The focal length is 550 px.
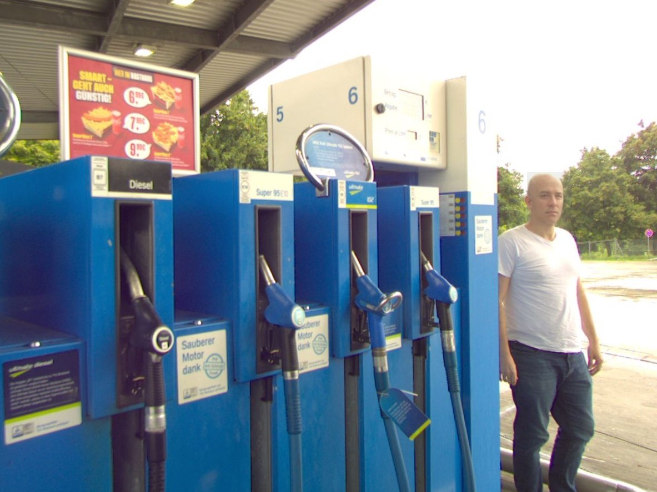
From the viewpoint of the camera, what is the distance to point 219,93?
1571 millimetres

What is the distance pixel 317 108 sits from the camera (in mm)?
2049

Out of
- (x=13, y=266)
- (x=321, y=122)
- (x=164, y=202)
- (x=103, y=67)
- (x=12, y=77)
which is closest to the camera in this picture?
(x=12, y=77)

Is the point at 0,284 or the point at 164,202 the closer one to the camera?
the point at 164,202

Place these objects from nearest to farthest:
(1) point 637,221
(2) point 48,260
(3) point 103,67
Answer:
(3) point 103,67, (2) point 48,260, (1) point 637,221

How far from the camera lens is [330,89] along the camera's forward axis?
2100mm

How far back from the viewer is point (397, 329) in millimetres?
9280

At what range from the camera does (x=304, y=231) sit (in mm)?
1751

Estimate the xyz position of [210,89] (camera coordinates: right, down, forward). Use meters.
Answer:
(-0.37, -0.47, 1.66)

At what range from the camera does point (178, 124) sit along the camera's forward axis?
166 cm

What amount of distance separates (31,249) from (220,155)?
37.8 inches

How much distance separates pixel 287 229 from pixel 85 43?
81 centimetres

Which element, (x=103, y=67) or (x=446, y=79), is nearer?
(x=103, y=67)

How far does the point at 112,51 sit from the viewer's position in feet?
4.12

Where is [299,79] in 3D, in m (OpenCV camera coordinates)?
(-0.12, -0.65, 2.21)

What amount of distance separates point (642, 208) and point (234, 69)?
57.4 meters

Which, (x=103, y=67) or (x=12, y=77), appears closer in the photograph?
(x=12, y=77)

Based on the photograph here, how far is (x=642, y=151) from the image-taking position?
54527mm

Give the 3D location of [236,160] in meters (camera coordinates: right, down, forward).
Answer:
(-0.27, -0.24, 1.58)

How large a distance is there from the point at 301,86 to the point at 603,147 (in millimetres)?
58424

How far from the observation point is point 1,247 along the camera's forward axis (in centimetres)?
200

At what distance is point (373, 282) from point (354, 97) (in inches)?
645

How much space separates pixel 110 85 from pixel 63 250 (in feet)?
3.11
